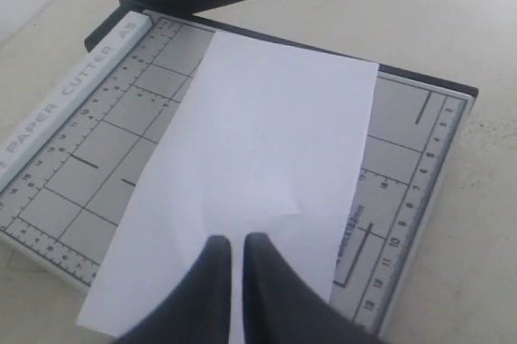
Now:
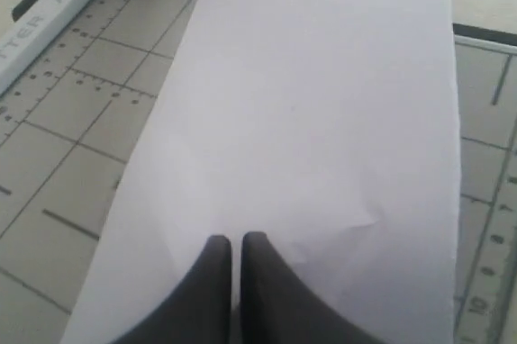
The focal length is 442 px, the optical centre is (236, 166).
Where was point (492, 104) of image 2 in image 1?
[415, 123]
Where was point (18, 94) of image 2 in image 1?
[96, 101]
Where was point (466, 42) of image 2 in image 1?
[405, 82]
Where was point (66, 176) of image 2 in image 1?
[135, 158]
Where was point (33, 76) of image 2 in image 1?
[106, 89]
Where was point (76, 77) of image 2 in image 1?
[137, 91]
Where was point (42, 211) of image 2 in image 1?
[121, 179]
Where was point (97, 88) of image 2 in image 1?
[152, 100]
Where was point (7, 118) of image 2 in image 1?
[90, 117]
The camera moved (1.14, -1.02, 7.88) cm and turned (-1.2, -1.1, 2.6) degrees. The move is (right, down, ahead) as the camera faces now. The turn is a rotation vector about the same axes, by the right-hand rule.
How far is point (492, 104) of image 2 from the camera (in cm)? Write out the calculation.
Same point in image 1: (415, 123)
Lens distortion: small
Without the rotation = (415, 123) rotated by (1.2, 1.1, -2.6) degrees = (423, 105)
Parallax in x = 423 - 492 = -69 px
Pixels from centre = 423 - 236 = 187 px
Depth = (focal length * move right - pixels from centre * move ahead) / parallax = (442 * 1.14 - 187 * 7.88) / (-69) = (503.88 - 1473.56) / (-69) = -969.68 / (-69) = 14.1 cm
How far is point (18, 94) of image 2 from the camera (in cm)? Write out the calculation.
Same point in image 1: (96, 101)
Lens distortion: small
Without the rotation = (96, 101) rotated by (1.2, 1.1, -2.6) degrees = (102, 98)
Parallax in x = 102 - 18 = 84 px
Pixels from centre = 102 - 236 = -134 px
Depth = (focal length * move right - pixels from centre * move ahead) / parallax = (442 * 1.14 - (-134) * 7.88) / 84 = (503.88 - (-1055.92)) / 84 = 1559.8 / 84 = 18.6 cm
